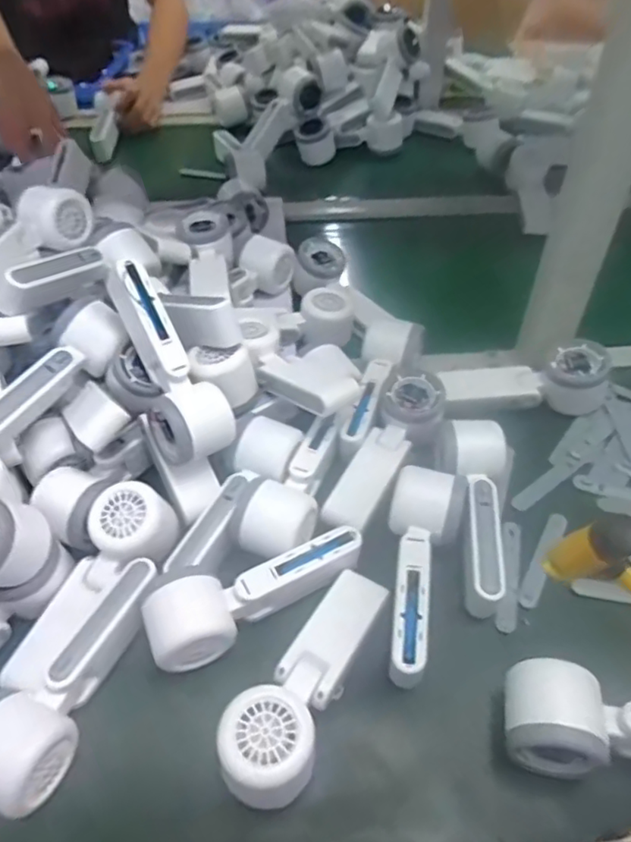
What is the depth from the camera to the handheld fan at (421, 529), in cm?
44.6
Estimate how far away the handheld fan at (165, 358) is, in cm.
48.1
